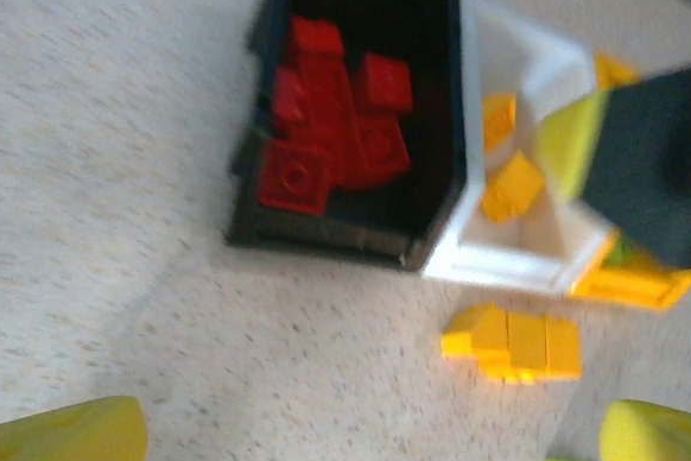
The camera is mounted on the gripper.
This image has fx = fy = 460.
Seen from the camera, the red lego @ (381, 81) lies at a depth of 0.296 m.
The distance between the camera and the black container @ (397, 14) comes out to 0.304 m.
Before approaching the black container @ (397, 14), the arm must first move 0.015 m to the right and 0.075 m up.
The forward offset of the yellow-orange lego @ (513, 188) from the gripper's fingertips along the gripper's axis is 0.254 m.
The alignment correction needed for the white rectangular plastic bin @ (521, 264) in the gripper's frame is 0.100 m to the right and 0.075 m down.
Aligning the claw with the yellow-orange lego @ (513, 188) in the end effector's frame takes 0.102 m to the right and 0.038 m down.
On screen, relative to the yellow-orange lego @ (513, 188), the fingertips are lower.
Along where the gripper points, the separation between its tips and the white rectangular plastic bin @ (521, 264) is 0.207 m.
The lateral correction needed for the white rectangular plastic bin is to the right.
